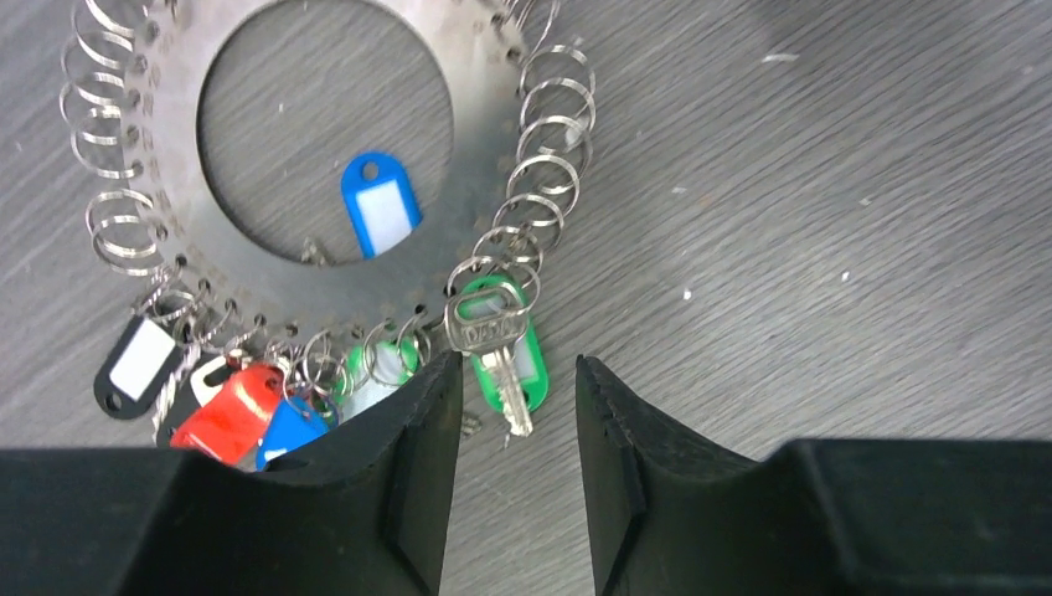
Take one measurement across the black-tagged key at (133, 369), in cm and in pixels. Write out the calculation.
Physical span ~ 2.2 cm
Opposite edges: (110, 354), (162, 388)
Apparent span = sqrt((162 - 110)**2 + (388 - 354)**2) = 62 px
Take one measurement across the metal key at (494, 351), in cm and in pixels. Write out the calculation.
Physical span ~ 5.0 cm
Opposite edges: (478, 291), (518, 434)
Apparent span = sqrt((518 - 478)**2 + (434 - 291)**2) = 148 px
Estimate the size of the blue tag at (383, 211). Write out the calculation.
Physical span ~ 3.1 cm
Opposite edges: (364, 154), (395, 245)
Apparent span = sqrt((395 - 364)**2 + (245 - 154)**2) = 96 px
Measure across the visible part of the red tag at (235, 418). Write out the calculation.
Physical span ~ 2.1 cm
Opposite edges: (214, 397), (257, 440)
Apparent span = sqrt((257 - 214)**2 + (440 - 397)**2) = 61 px
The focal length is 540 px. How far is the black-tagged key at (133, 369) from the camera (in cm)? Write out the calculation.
Distance = focal length * physical span / apparent span = 540 * 2.2 / 62 = 19.2 cm
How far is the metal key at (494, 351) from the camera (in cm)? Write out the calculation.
Distance = focal length * physical span / apparent span = 540 * 5.0 / 148 = 18.2 cm
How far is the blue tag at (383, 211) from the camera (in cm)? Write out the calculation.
Distance = focal length * physical span / apparent span = 540 * 3.1 / 96 = 17.4 cm
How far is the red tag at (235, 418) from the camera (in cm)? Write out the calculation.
Distance = focal length * physical span / apparent span = 540 * 2.1 / 61 = 18.6 cm
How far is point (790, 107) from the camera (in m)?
0.16
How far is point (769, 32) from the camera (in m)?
0.16
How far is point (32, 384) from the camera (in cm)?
19.6
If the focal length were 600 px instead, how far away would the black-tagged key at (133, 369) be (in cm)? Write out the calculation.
Distance = focal length * physical span / apparent span = 600 * 2.2 / 62 = 21.3 cm
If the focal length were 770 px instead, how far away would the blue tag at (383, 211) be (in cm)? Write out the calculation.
Distance = focal length * physical span / apparent span = 770 * 3.1 / 96 = 24.9 cm
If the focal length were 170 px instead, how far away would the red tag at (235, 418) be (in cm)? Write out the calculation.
Distance = focal length * physical span / apparent span = 170 * 2.1 / 61 = 5.9 cm
